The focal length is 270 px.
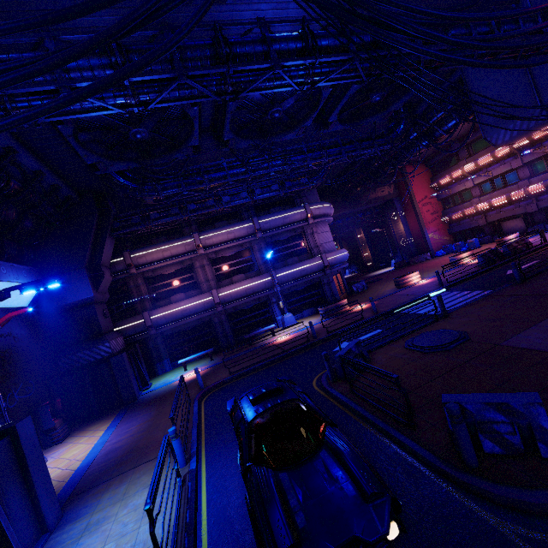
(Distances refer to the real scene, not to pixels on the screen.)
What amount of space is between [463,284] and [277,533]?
19.1 metres

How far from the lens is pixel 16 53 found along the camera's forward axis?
230 inches

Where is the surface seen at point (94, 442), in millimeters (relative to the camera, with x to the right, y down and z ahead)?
(-7524, 7057, 11492)

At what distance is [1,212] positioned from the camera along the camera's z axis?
12.0 m

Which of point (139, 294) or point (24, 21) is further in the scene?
point (139, 294)

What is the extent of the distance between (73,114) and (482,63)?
8787mm

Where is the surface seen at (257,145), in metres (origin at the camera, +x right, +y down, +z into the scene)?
(-0.91, -7.05, 14.98)

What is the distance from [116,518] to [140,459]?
2.46m

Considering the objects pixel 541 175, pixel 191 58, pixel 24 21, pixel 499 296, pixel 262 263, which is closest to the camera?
pixel 24 21

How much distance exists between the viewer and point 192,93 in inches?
286

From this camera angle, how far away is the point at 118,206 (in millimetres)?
20094

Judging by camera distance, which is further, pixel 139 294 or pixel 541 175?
pixel 541 175

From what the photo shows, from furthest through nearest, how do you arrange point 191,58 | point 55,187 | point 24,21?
point 55,187 > point 191,58 > point 24,21

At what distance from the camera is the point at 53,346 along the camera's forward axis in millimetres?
16391

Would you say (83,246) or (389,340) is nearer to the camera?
(389,340)

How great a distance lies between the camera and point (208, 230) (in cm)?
2166

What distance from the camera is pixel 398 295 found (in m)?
20.2

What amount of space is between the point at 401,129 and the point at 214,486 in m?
21.8

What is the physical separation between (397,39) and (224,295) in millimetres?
18754

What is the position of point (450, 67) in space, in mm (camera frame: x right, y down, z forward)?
(6564, -7677, 10172)

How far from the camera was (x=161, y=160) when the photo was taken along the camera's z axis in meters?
13.7

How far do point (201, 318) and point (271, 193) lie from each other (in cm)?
1123

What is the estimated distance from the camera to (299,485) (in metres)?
4.27
